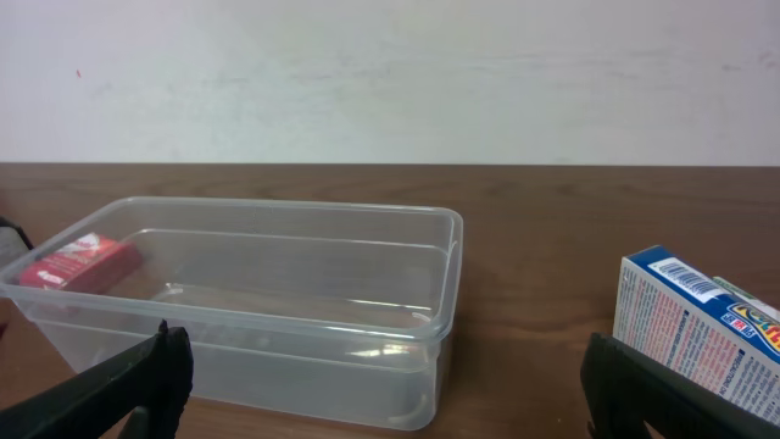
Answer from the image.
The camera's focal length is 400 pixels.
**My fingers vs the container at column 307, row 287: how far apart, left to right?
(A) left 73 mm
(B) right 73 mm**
(A) left 73 mm

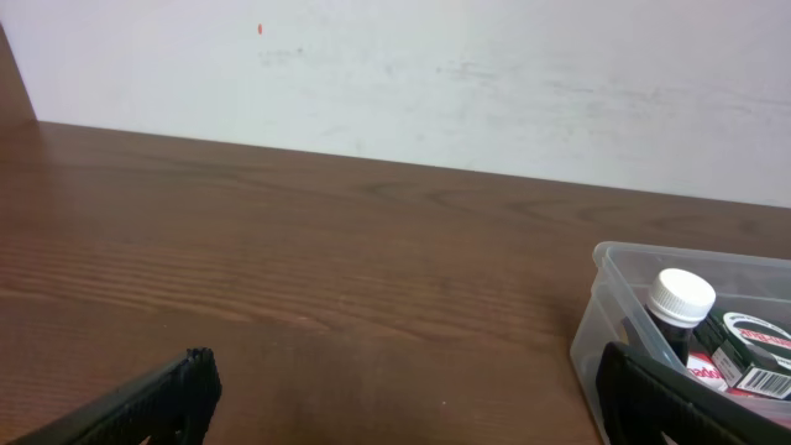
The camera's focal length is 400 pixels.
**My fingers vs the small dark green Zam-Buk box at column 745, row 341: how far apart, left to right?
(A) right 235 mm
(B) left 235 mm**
(A) right 235 mm

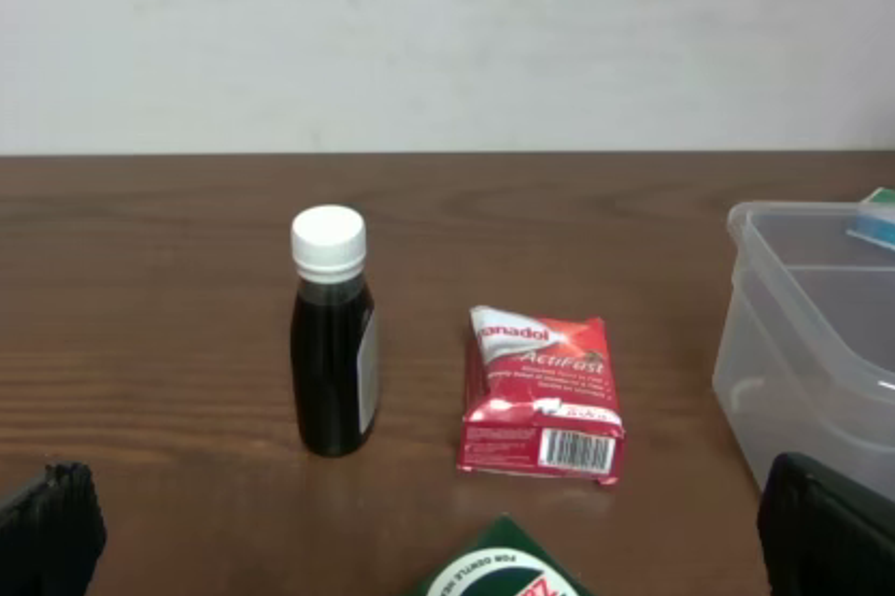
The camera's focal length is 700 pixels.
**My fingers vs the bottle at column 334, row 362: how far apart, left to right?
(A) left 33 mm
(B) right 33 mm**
(A) left 33 mm

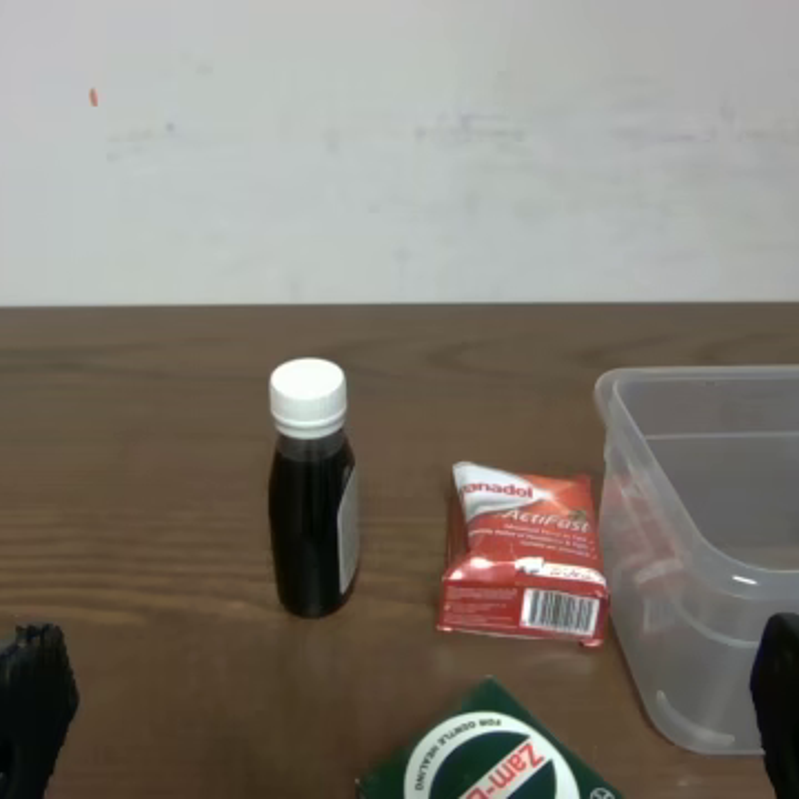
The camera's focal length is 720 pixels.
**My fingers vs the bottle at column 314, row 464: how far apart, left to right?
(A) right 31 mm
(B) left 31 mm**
(B) left 31 mm

